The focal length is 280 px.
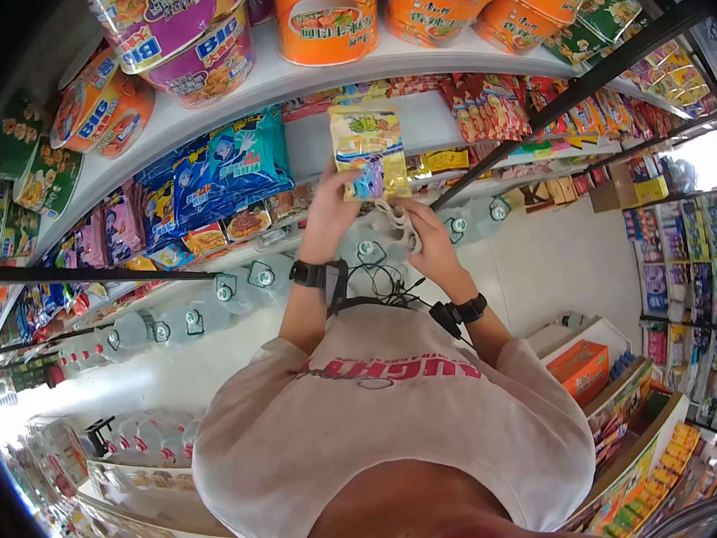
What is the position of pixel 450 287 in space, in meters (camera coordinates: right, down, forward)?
(0.147, 0.030, 0.423)

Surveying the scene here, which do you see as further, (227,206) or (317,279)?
(227,206)

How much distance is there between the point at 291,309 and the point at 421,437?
0.299m

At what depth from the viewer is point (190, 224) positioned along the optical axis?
47.4 cm

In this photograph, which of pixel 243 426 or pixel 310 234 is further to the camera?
pixel 310 234

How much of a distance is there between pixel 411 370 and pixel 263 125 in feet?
1.476

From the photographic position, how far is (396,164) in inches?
16.93

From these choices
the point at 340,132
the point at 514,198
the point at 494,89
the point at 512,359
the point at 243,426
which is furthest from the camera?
the point at 514,198

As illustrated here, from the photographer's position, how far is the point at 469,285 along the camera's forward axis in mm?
434

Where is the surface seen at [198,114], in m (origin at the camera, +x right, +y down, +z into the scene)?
(-0.194, -0.184, 0.250)

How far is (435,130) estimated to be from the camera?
0.567 meters

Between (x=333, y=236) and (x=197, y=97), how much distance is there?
27.5 cm

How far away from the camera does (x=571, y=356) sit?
1.026m

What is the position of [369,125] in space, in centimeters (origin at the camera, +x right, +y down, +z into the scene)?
(1.4, -22.7, 39.5)

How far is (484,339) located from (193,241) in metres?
0.864

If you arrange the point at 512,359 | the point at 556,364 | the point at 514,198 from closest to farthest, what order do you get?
the point at 512,359 → the point at 556,364 → the point at 514,198

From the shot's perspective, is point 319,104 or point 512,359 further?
point 319,104

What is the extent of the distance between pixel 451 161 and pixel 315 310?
697 mm

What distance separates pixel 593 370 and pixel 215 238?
1.733 metres

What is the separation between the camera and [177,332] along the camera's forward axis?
135.2cm

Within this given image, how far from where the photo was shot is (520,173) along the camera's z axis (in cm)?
112.6

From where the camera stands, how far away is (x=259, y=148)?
0.411 m

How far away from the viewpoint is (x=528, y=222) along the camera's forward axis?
65.22 inches
